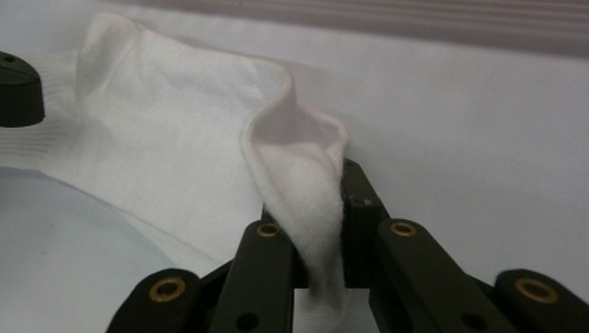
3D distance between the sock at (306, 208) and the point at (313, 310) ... 1 inch
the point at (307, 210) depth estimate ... 3 inches
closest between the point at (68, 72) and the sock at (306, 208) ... The sock at (306, 208)
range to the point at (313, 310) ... 3 inches
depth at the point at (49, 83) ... 7 inches
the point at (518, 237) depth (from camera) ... 4 inches
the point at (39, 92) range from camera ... 4 inches
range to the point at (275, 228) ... 3 inches
